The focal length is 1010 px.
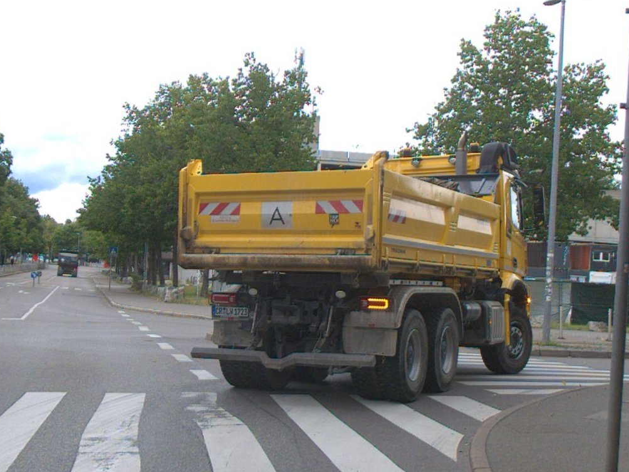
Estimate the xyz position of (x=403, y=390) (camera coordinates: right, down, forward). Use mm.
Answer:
(1014, 1701, 11740)

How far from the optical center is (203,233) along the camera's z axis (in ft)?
38.9

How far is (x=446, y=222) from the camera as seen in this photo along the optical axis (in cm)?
1313

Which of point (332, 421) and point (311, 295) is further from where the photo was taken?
point (311, 295)

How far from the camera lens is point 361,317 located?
11.7m

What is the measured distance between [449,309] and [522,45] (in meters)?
26.2

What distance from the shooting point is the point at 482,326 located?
15227mm

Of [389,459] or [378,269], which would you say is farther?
[378,269]

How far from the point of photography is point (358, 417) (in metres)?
10.6

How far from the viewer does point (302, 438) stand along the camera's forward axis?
923cm

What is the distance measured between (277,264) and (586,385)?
553 cm

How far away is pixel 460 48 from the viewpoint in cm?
3971

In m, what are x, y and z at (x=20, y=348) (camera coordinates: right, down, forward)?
(-5.38, 1.96, 18.19)

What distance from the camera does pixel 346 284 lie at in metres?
11.7

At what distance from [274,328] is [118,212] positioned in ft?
158

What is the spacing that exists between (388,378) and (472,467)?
366 cm

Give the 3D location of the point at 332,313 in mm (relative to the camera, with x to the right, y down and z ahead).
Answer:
(210, 853, 11682)

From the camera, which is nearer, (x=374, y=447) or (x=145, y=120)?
(x=374, y=447)

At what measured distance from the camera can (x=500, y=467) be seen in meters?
7.86

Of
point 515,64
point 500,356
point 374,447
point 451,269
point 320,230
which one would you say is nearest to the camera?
point 374,447

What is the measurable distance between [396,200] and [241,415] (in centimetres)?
284

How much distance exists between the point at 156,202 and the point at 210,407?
132 ft

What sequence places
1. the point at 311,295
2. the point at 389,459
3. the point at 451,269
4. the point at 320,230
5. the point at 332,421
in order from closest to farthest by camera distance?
1. the point at 389,459
2. the point at 332,421
3. the point at 320,230
4. the point at 311,295
5. the point at 451,269
